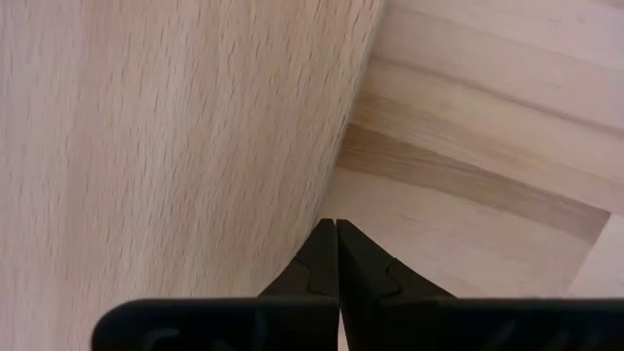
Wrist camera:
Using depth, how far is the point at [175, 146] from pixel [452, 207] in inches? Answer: 4.2 in
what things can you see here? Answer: there's a large pale wooden panel, some more wooden surfaces to its right, and part of a black gripper.
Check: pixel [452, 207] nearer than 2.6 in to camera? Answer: no
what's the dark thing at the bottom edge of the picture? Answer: the black gripper
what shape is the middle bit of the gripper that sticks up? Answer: a pointed triangle
